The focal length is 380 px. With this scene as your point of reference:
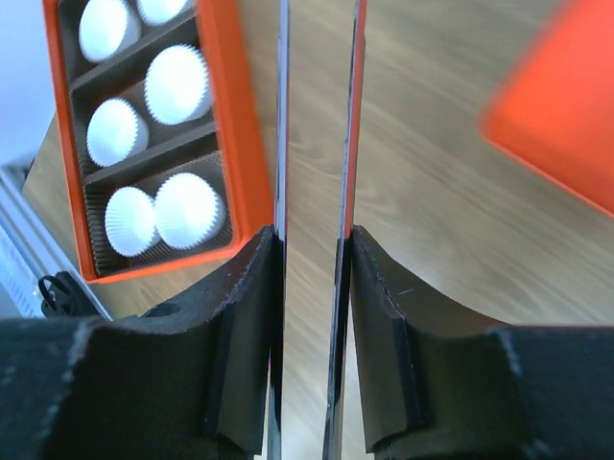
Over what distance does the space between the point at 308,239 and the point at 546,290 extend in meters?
0.18

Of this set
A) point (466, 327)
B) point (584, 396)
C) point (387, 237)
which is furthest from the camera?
point (387, 237)

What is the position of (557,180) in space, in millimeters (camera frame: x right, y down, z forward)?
(159, -33, 239)

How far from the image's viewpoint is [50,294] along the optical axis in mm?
469

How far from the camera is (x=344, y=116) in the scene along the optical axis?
30.5 centimetres

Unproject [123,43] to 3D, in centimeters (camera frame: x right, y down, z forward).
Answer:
(-19.1, -19.2, 37.6)

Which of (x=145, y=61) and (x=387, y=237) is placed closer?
(x=387, y=237)

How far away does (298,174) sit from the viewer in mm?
324

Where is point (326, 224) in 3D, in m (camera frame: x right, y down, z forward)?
(0.013, -0.006, 0.313)

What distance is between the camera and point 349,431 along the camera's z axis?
0.30 metres

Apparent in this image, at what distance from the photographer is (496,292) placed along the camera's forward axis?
10.12 inches

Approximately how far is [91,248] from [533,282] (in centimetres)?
39.2

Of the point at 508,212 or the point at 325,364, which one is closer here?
the point at 508,212

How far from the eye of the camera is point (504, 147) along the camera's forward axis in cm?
25.4

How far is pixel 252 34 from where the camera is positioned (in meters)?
0.34

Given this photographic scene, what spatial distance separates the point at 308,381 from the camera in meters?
0.32

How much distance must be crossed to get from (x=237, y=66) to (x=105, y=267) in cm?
23.9

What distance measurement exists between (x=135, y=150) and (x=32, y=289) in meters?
0.29

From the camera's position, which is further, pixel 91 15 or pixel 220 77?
pixel 91 15

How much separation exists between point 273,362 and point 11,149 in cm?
60.5

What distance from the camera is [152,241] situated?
1.181ft

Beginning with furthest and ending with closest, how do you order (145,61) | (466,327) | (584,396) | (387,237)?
1. (145,61)
2. (387,237)
3. (466,327)
4. (584,396)

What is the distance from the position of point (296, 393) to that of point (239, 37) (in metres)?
0.32
